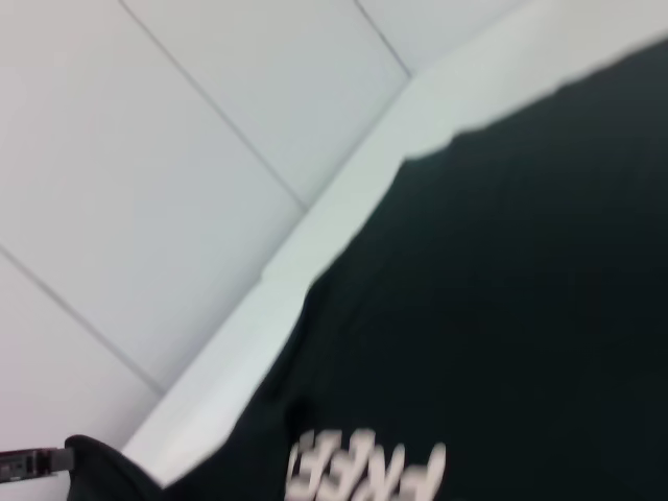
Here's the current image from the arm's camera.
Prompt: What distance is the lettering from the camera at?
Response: ~0.436 m

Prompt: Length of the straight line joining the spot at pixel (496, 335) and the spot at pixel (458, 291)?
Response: ~0.086 m

